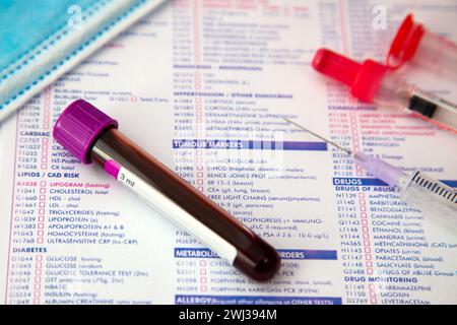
> The red tube cap at [351, 73] is how far from the camera in cm? Leave out the unit.
29.6
> Which of the white label on tube at [177, 214] and the point at [407, 37] is at the greater distance from the camera?
point at [407, 37]
> Tell me the distance from the viewpoint to the purple tube cap at [81, 128]. Measure in cm. Leave out the unit.
26.8
